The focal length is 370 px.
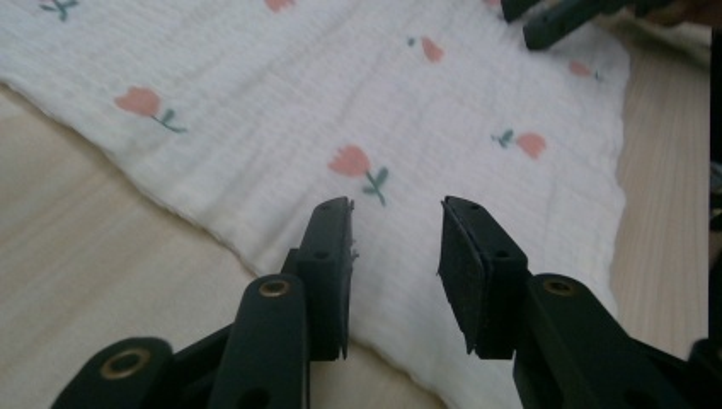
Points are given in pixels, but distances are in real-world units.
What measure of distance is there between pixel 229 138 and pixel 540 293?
11.9 cm

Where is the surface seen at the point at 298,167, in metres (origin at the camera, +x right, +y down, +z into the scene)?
(-0.023, -0.014, 0.143)

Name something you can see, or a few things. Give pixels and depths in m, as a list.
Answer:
- cloth [356, 128]: 0.161 m

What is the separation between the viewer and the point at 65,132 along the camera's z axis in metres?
0.13

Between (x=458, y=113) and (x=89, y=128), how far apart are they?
156 mm

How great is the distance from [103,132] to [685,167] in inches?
11.46

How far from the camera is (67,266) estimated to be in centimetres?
10.6

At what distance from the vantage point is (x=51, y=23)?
0.15 m

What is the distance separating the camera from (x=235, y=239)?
0.12 metres

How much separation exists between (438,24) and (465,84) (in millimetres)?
50

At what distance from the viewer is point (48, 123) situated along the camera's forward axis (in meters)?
0.13

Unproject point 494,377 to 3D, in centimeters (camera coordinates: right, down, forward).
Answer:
(4.4, 5.6, 11.9)

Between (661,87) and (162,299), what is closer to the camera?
(162,299)

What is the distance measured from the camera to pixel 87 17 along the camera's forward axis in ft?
0.50

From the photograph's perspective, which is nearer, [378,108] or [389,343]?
[389,343]

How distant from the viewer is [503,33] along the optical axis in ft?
0.77

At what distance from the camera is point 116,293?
10.5 centimetres

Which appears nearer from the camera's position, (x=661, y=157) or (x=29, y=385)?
(x=29, y=385)
